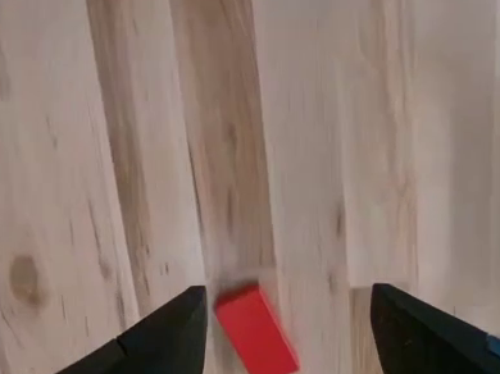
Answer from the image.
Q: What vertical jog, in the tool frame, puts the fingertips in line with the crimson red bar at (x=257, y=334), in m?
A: down 0.091
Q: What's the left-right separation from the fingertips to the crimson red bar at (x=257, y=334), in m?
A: left 0.010
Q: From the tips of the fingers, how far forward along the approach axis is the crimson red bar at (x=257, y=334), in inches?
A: 4.5
